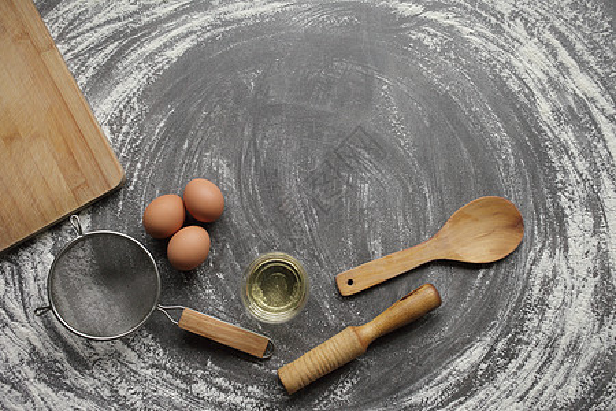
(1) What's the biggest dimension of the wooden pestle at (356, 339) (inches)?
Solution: 8.7 inches
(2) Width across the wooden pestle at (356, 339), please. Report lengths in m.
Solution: 0.035 metres
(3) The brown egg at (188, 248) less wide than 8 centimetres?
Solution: yep
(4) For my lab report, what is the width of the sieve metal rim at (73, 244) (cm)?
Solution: 13.9 centimetres
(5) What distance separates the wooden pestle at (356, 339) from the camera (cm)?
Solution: 93.9 centimetres
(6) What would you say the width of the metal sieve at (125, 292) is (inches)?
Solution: 4.9 inches
